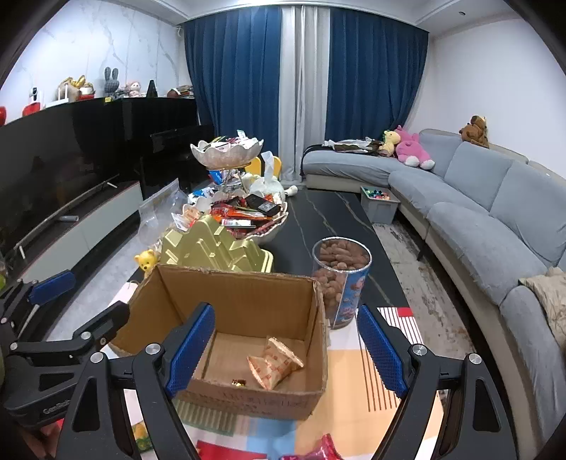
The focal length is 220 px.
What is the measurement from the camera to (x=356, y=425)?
0.216 m

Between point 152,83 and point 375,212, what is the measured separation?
2331 mm

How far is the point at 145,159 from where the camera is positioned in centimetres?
136.7

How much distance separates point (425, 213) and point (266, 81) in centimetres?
212.9

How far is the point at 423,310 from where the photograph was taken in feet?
2.836

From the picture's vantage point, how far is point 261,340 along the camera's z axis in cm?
34.1

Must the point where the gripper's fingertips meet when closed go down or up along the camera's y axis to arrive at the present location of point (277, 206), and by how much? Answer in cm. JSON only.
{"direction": "up", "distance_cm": 12.4}

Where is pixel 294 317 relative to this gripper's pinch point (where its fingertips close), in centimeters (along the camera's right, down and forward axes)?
(1.2, 7.1, 17.7)

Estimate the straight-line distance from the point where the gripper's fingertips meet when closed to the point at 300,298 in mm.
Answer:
159

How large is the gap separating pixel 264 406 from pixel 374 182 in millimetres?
1843

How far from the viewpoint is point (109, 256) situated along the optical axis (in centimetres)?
118.3

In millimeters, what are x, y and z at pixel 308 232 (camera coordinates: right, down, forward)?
(68, -34, 670)

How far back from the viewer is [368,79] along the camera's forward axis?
1.849m

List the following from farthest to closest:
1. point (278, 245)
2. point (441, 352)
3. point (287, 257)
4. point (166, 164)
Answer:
point (166, 164), point (441, 352), point (278, 245), point (287, 257)

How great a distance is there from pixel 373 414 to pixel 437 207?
1.097m

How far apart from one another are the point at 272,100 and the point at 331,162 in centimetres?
114.3

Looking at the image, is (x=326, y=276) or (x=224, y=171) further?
(x=224, y=171)

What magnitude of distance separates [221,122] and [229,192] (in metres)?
2.100

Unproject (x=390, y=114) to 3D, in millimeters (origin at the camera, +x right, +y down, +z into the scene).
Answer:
(1249, -1546, 2052)

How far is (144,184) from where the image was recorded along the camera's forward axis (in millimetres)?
1418

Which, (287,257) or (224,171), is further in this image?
(224,171)

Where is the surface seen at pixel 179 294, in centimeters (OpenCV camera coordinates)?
(-16.4, 7.8, 30.1)

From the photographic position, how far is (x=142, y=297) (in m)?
0.237

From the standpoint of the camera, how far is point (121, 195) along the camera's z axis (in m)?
1.185

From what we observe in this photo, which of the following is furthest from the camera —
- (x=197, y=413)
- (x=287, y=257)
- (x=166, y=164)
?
(x=166, y=164)

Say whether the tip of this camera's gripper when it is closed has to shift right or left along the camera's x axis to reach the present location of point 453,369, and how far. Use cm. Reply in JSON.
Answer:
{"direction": "right", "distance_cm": 7.2}

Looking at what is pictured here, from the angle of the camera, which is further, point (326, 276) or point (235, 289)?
point (326, 276)
